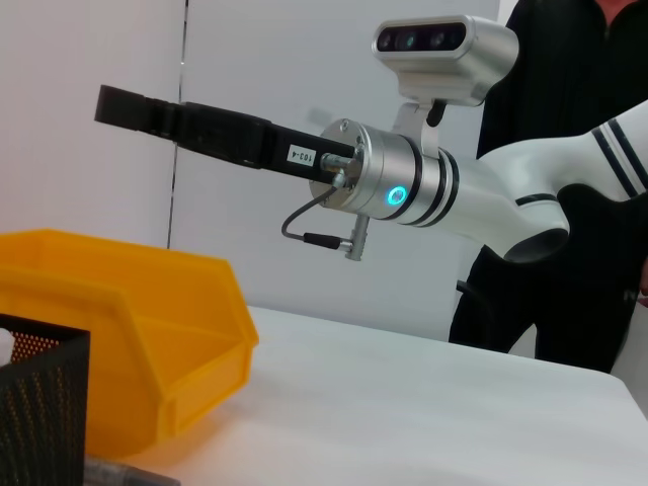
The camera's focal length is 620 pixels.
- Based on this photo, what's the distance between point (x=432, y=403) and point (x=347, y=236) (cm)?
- 30.1 centimeters.
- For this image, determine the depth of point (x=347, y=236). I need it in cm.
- 81.7 centimeters.
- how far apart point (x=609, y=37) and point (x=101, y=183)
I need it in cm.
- 74.0 centimeters.
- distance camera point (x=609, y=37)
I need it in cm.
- 91.1 centimeters.
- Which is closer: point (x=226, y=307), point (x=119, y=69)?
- Point (x=226, y=307).
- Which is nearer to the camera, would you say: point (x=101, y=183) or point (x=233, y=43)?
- Point (x=101, y=183).
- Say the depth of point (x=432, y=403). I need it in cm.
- 56.9 centimeters.
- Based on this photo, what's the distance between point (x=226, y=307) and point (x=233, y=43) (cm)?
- 46.2 centimeters.
